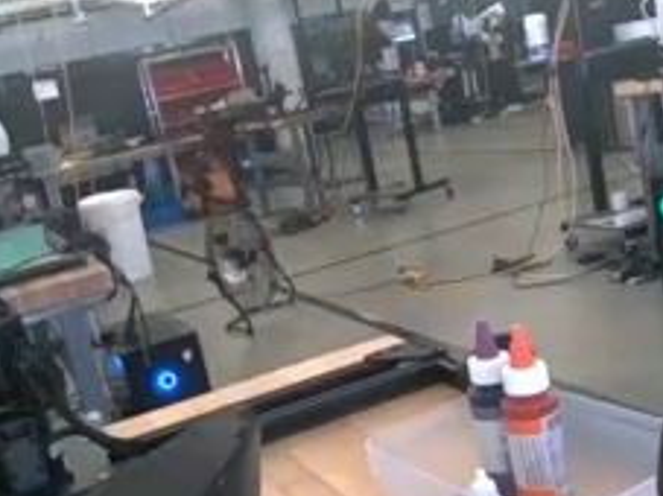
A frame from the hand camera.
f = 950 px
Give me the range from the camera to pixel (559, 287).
4179 mm
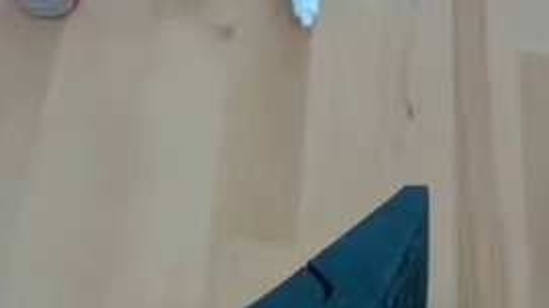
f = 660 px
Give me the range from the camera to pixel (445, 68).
419 mm
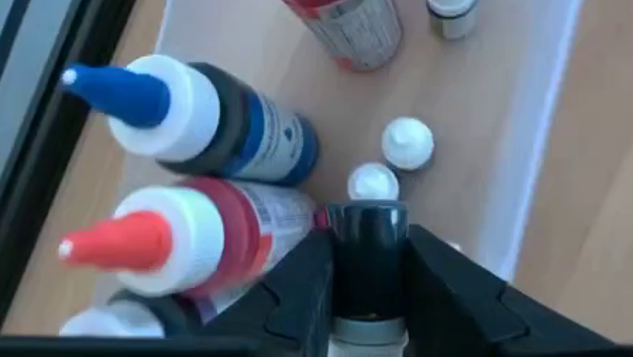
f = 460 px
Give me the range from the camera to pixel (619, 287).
169 mm
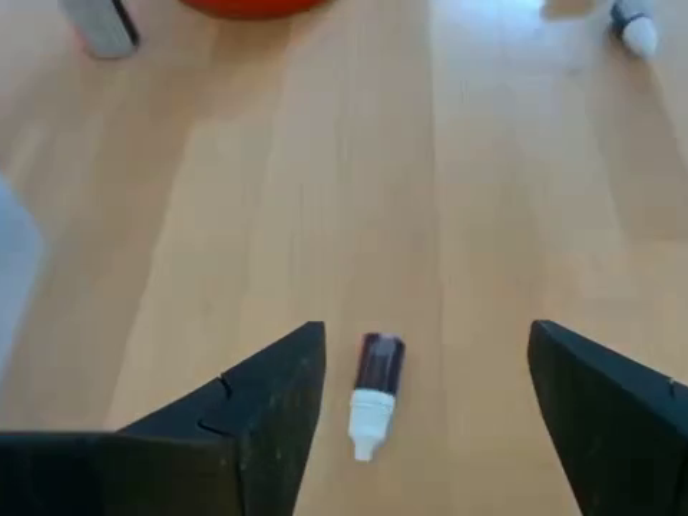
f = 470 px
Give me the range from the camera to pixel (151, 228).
244 mm
